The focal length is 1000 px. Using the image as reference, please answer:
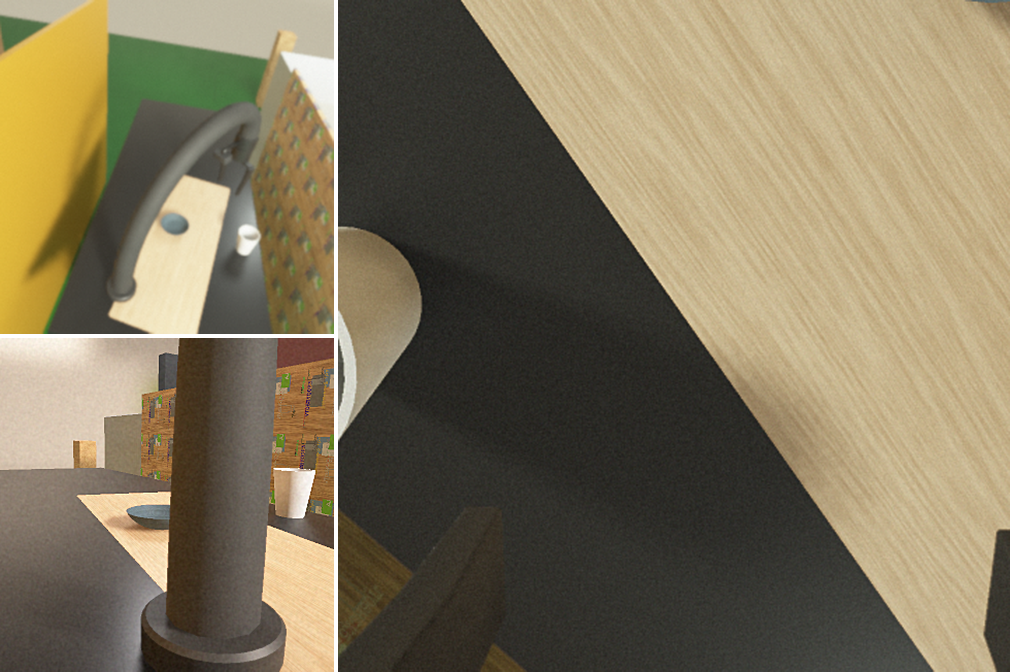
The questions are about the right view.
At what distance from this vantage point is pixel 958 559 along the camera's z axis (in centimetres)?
34.9

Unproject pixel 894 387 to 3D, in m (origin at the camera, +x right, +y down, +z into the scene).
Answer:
(0.075, 0.017, 0.335)

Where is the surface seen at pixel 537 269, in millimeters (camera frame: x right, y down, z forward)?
(-45, -22, 337)

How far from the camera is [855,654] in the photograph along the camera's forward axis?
1.185 ft

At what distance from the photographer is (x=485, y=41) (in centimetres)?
32.0

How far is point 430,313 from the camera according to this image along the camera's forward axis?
0.344m

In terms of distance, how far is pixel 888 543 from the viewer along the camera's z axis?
34.9cm

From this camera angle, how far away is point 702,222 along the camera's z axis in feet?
1.075

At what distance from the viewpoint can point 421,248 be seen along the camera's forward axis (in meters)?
0.338

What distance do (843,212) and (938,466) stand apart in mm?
95

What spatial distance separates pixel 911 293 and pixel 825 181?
0.047 meters

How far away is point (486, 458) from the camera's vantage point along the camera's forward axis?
0.355m

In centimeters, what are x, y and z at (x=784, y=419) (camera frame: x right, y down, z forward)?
(3.8, 2.9, 34.2)

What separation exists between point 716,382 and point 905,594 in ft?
0.339

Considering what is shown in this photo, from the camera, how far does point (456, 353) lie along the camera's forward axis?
0.346m
